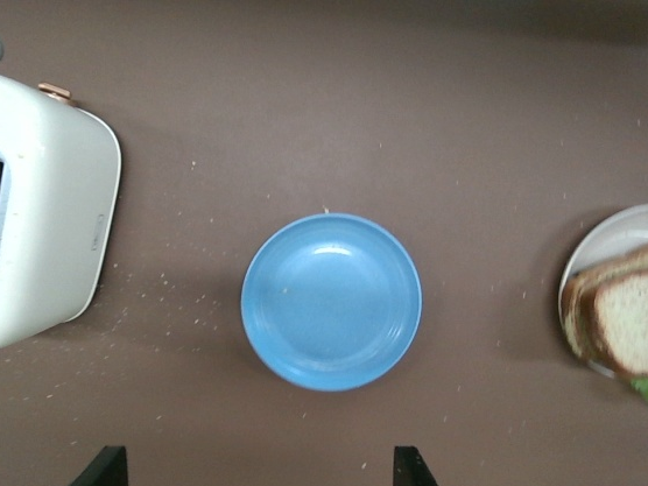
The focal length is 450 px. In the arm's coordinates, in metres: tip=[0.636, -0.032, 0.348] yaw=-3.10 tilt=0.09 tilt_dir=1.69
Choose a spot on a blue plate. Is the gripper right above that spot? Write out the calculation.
Blue plate: pixel (331, 300)
Spot straight below the gripper: (279, 286)
Error right in the image ≈ 0.058 m
Error up in the image ≈ -0.017 m
Image right, in the arm's axes = (cos(yaw), sin(yaw)) = (cos(-3.10), sin(-3.10)) = (-0.999, -0.042)
Image up, in the arm's axes = (-sin(yaw), cos(yaw)) = (0.042, -0.999)
Move = error right * image right + error up * image up = 0.058 * (-0.999, -0.042) + (-0.017) * (0.042, -0.999) = (-0.059, 0.015) m
Target = tip + move = (0.636, -0.032) + (-0.059, 0.015) = (0.577, -0.017) m
Length of the move = sqrt((-0.059)^2 + 0.015^2) = 0.061 m
Lined up (within 0.02 m)? 0.061 >= 0.02, so no
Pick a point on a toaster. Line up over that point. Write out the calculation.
Toaster: pixel (19, 168)
Spot straight below the gripper: (279, 286)
Error right in the image ≈ -0.189 m
Error up in the image ≈ 0.123 m
Image right, in the arm's axes = (cos(yaw), sin(yaw)) = (cos(-3.10), sin(-3.10)) = (-0.999, -0.042)
Image up, in the arm's axes = (-sin(yaw), cos(yaw)) = (0.042, -0.999)
Move = error right * image right + error up * image up = -0.189 * (-0.999, -0.042) + 0.123 * (0.042, -0.999) = (0.194, -0.115) m
Target = tip + move = (0.636, -0.032) + (0.194, -0.115) = (0.830, -0.147) m
Length of the move = sqrt(0.194^2 + (-0.115)^2) = 0.226 m
Lined up already (within 0.02 m)? 0.226 >= 0.02, so no
